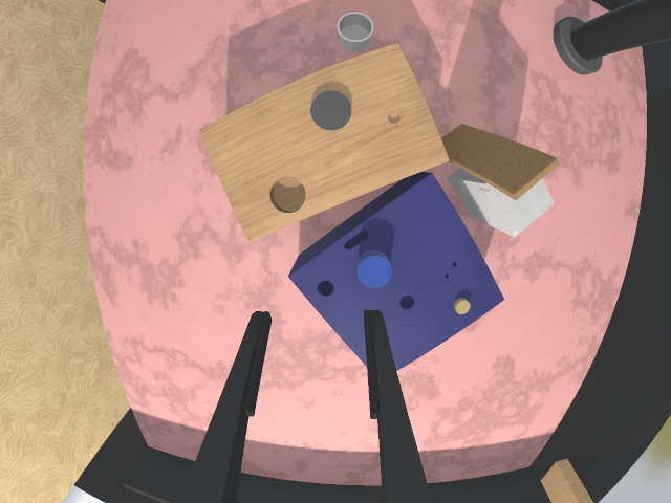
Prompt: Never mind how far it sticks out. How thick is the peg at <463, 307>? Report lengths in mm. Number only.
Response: 17

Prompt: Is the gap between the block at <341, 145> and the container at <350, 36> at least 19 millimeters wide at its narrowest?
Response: Yes

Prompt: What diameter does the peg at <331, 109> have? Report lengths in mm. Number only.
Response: 36

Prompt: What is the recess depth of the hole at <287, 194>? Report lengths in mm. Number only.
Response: 14

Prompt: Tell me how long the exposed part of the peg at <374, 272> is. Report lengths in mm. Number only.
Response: 19

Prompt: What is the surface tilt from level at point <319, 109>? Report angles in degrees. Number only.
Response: 0

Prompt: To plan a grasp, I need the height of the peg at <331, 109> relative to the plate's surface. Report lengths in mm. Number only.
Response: 6

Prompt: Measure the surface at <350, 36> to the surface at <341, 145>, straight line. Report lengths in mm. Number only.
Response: 159

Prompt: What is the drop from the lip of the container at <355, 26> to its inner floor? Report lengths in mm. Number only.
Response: 30

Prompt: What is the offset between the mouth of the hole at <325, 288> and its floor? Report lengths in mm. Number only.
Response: 24

